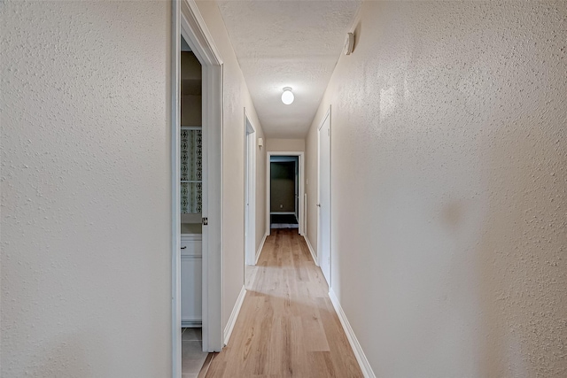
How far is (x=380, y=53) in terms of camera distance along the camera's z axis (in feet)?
4.65

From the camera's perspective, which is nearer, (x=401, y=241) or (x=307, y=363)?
(x=401, y=241)

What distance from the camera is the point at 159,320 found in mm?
1004

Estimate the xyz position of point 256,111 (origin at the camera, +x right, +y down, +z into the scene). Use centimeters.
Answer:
(-39, -113, 401)

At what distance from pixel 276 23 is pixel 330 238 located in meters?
2.00

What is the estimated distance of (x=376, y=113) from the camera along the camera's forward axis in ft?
4.89

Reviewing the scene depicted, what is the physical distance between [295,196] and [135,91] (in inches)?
346

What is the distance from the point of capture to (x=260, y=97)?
11.4ft

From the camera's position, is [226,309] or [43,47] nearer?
[43,47]

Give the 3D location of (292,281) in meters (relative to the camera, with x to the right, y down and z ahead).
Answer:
(0.11, 1.12, 3.35)

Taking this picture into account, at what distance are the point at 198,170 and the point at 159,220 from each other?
1.52m

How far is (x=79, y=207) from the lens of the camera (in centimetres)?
62

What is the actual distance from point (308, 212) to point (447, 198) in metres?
4.70

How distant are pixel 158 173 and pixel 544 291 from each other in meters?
1.08

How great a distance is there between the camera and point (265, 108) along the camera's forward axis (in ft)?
12.8

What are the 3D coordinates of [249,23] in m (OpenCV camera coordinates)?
(-0.24, -1.14, 1.91)

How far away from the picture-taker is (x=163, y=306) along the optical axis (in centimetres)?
103

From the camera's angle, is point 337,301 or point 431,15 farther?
point 337,301

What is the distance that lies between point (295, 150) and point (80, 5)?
5539mm

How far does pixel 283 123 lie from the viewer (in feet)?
15.7

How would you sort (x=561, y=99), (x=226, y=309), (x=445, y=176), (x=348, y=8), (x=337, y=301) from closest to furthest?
(x=561, y=99) < (x=445, y=176) < (x=348, y=8) < (x=226, y=309) < (x=337, y=301)

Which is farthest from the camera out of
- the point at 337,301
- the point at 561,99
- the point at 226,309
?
the point at 337,301

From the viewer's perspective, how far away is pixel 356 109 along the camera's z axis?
1860mm
